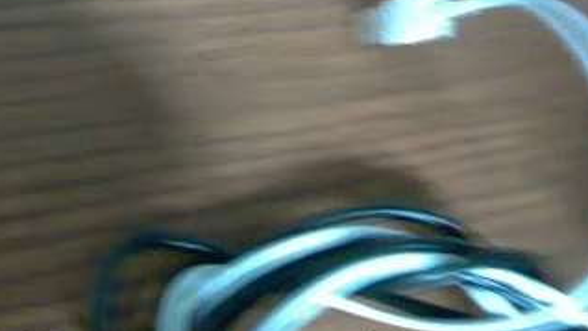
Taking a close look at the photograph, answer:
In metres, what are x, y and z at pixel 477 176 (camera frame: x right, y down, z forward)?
(0.061, 0.004, 0.216)

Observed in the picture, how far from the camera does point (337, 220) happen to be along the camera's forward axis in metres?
0.180

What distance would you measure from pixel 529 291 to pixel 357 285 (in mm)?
53

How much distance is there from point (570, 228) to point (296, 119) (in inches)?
4.59

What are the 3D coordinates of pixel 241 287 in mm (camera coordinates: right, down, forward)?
(-14, 31, 154)

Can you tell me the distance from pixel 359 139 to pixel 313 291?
5.5 cm

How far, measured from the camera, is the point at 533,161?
232 mm

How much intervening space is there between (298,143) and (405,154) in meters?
0.040

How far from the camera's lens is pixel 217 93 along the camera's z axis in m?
0.170

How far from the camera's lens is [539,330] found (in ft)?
0.616

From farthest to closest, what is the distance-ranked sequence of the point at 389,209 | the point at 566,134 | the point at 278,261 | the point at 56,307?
the point at 566,134, the point at 389,209, the point at 278,261, the point at 56,307

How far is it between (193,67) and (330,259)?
0.065 meters

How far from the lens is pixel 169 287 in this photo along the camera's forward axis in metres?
0.150

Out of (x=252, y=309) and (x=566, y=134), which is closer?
(x=252, y=309)

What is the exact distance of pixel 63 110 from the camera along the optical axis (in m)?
0.146

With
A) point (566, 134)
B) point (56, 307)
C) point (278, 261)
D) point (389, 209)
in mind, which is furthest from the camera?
point (566, 134)

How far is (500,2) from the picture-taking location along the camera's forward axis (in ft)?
0.797

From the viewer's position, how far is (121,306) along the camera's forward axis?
0.472ft

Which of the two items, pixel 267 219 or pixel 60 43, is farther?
pixel 267 219

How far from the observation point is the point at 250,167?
171 mm

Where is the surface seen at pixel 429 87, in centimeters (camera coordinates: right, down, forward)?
(4.5, -2.7, 21.4)

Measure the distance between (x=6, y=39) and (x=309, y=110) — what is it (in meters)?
0.089

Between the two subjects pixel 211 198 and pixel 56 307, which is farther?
pixel 211 198
